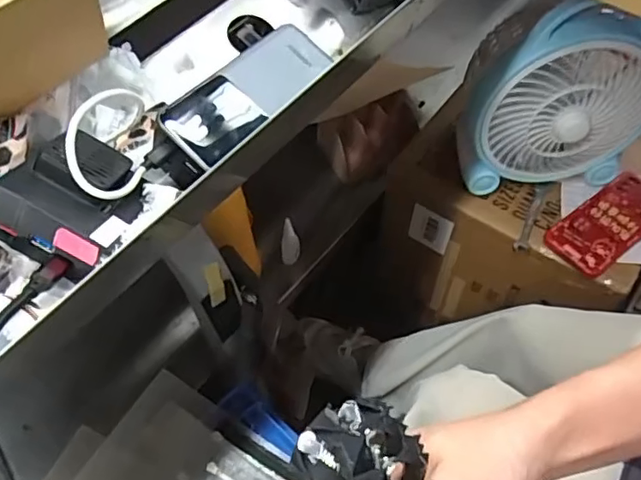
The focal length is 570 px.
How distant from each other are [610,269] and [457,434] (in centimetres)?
50.1

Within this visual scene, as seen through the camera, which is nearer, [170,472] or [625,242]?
[170,472]

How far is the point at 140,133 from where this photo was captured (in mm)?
378

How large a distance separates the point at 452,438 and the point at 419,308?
2.395ft

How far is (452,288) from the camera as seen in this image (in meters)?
0.879

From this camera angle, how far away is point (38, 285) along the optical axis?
0.272 m

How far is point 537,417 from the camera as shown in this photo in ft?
0.922

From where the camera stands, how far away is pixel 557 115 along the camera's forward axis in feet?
2.068

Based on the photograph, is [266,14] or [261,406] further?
[261,406]

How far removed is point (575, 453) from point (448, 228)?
1.709 ft

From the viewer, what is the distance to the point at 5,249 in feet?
0.964

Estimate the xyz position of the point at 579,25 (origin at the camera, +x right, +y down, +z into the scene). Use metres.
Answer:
(0.252, -0.209, 0.565)

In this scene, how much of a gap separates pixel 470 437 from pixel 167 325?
21.18 inches

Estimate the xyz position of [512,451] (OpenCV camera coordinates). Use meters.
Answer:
(0.089, 0.099, 0.266)

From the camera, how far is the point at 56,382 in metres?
0.702

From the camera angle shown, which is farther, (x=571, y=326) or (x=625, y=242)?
(x=625, y=242)

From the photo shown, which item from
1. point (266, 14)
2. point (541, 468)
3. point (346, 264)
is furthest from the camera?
point (346, 264)

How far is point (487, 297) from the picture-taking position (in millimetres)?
839

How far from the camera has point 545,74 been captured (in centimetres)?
60.2

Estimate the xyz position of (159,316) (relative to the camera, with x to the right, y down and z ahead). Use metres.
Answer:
(-0.206, 0.098, 0.729)

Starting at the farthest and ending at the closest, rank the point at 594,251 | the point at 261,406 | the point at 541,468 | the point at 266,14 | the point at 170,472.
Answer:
the point at 594,251
the point at 261,406
the point at 170,472
the point at 266,14
the point at 541,468

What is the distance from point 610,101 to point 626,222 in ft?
0.533

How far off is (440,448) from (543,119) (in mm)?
477
